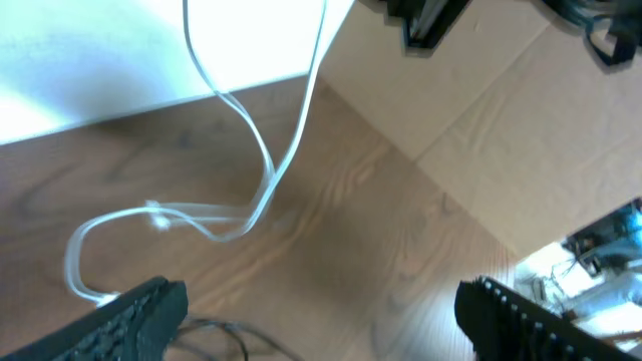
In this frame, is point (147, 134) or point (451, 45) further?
point (451, 45)

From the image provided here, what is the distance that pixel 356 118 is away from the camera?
0.96 m

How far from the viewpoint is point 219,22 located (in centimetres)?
54.9

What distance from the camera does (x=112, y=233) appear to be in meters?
0.42

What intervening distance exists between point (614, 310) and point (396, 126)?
2.57 metres

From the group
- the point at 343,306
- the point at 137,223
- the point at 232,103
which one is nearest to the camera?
the point at 137,223

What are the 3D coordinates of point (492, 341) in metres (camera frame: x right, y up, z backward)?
(0.044, -0.042, -0.084)

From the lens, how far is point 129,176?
1.571ft

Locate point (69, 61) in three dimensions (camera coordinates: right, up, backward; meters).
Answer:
(-0.321, 0.151, -0.407)

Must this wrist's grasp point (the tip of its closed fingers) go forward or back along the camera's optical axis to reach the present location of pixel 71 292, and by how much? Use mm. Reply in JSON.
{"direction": "forward", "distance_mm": 260}

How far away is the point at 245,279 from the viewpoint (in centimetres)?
46.8

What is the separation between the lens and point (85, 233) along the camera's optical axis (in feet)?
1.31

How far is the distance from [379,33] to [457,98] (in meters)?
0.26

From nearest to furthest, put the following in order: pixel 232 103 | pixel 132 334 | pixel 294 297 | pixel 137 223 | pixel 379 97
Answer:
pixel 132 334, pixel 137 223, pixel 294 297, pixel 232 103, pixel 379 97

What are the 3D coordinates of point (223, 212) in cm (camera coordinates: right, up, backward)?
(-16.1, -5.0, -52.2)

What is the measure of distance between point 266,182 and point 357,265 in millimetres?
228

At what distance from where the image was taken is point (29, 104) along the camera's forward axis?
40.8cm

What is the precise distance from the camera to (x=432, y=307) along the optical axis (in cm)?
62.2

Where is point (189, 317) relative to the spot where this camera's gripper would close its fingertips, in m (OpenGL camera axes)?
(-0.165, -0.134, -0.303)

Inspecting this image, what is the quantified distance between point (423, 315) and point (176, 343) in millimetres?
425

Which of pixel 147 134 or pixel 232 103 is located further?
pixel 232 103

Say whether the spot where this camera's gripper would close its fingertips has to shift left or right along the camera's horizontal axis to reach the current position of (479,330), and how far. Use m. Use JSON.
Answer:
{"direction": "right", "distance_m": 0.044}

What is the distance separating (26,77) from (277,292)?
0.41m

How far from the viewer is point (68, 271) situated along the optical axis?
367mm

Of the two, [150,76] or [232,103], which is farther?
[232,103]

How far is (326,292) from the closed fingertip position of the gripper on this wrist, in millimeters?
452

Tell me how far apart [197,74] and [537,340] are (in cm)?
64.7
